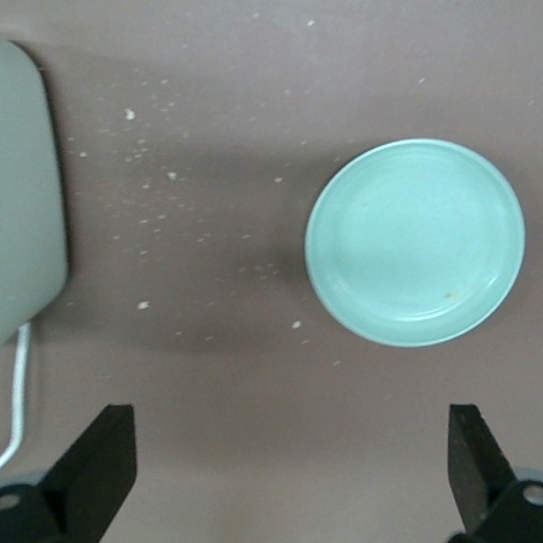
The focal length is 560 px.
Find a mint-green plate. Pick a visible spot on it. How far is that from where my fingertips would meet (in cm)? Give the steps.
Where the fingertips would meet: at (293, 419), depth ≈ 16.4 cm
Mint-green plate: at (414, 244), depth ≈ 52.9 cm
Ahead = object depth − fingertip depth = 52.9 − 16.4 = 36.5 cm
Right of the fingertips ≈ 9.2 cm
Down from the fingertips ≈ -2.8 cm
Total distance = √(ahead² + right² + down²) = √(36.5² + 9.2² + (-2.8)²) = 37.7 cm
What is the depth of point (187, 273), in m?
0.539
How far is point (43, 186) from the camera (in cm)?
46.8
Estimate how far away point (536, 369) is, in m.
0.568
